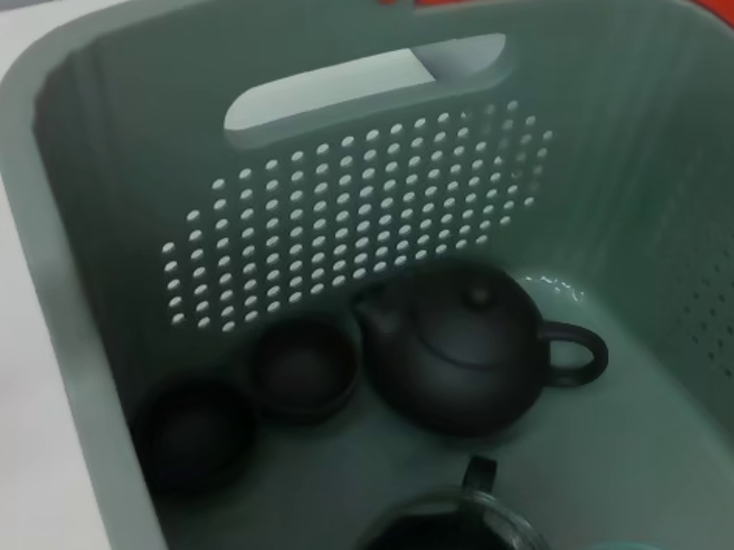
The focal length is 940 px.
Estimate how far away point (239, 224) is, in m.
0.333
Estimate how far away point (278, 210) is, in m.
0.338
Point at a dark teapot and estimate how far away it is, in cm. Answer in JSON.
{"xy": [458, 339], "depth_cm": 35.6}
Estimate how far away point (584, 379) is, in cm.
39.7
